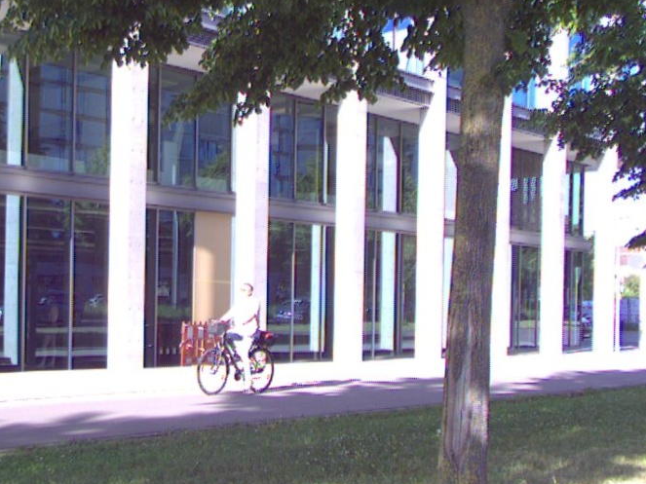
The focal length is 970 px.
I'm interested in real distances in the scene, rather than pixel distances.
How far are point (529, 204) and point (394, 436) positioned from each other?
87.0 feet

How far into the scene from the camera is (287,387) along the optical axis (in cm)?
1605

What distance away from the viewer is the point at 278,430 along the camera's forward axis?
10911 millimetres

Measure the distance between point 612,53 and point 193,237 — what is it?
10515 millimetres

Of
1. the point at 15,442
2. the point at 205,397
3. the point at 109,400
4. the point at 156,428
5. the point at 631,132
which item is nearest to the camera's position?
the point at 15,442

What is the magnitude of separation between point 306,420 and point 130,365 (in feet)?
21.9

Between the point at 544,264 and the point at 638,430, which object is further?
the point at 544,264

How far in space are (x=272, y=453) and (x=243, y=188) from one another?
12.9 m

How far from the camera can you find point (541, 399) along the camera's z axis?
15526 mm

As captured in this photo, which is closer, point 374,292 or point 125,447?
point 125,447

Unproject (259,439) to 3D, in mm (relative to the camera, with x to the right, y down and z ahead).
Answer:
(-664, 1972, 10089)

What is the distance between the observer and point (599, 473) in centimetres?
882

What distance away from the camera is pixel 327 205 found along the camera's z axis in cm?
2665

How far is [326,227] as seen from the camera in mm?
26838

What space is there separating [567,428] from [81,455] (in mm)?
6002

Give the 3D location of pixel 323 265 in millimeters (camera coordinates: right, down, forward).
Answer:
(-58, 665, 29535)

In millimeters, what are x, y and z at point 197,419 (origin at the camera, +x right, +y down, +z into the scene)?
(-1519, 2078, 11690)

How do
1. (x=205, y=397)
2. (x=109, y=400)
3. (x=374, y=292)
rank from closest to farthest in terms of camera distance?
(x=109, y=400)
(x=205, y=397)
(x=374, y=292)

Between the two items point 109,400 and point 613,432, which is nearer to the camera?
point 613,432

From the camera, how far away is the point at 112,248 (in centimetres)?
1862

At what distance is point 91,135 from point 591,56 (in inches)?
403

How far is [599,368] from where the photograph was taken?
81.4 feet

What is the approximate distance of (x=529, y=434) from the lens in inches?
445
